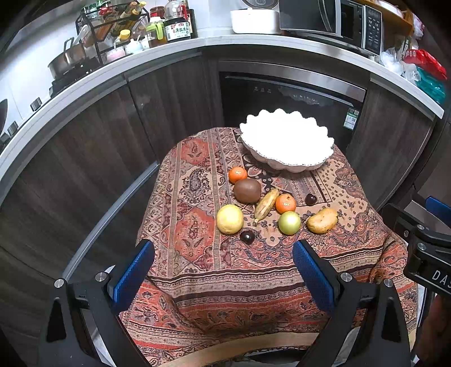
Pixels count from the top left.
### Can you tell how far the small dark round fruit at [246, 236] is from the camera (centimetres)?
33.2

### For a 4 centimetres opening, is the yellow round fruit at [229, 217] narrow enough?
no

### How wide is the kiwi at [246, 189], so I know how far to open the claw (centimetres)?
6.1

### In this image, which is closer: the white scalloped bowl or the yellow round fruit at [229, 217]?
yellow round fruit

